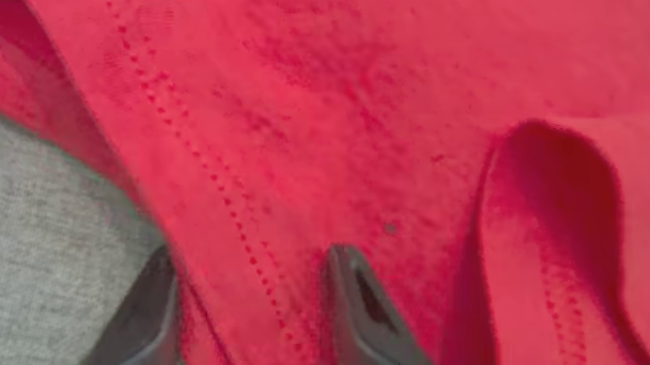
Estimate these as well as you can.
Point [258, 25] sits 0.11 metres from the camera.
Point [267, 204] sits 0.10 metres from the camera.
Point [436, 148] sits 0.11 metres from the camera.
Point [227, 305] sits 0.09 metres from the camera.
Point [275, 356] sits 0.09 metres from the camera.
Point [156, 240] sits 0.09 metres from the camera.
